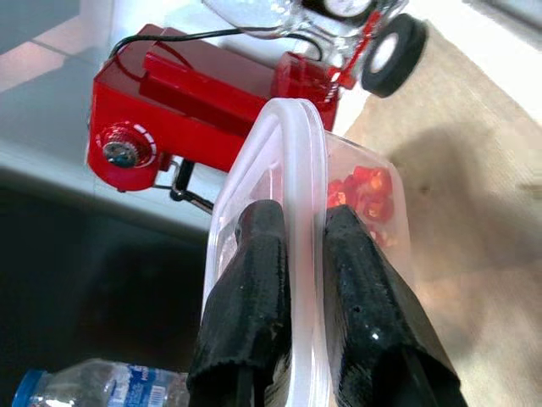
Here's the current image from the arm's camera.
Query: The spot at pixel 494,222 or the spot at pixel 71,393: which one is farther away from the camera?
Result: spot at pixel 71,393
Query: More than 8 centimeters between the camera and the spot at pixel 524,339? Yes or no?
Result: Yes.
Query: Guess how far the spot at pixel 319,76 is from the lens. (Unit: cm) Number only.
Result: 44.9
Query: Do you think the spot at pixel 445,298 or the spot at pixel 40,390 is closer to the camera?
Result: spot at pixel 445,298
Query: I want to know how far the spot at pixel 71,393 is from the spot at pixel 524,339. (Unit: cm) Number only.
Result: 34.4
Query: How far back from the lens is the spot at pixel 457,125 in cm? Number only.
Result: 21.0
